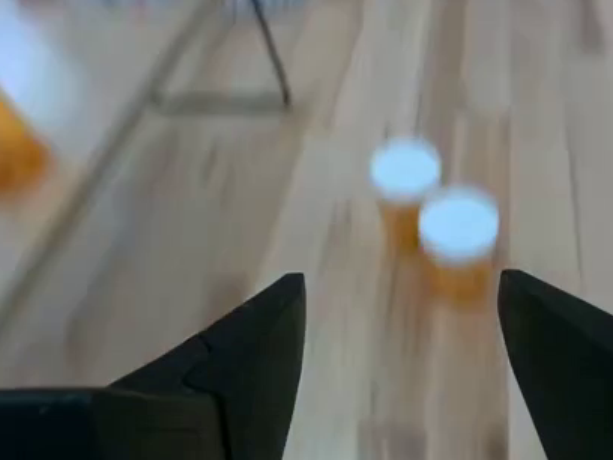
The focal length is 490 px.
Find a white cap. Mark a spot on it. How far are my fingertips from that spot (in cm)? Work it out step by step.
Where the fingertips would meet: pixel (401, 295), depth ≈ 11.0 cm
White cap: pixel (460, 212), depth ≈ 27.8 cm
Forward = object depth − fingertip depth = 27.8 − 11.0 = 16.8 cm
Right of the fingertips ≈ 4.9 cm
Down from the fingertips ≈ -1.8 cm
Total distance = √(forward² + right² + down²) = √(16.8² + 4.9² + (-1.8)²) = 17.6 cm
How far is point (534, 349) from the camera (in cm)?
8.9
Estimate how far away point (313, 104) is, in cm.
46.1
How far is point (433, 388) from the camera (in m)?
0.285
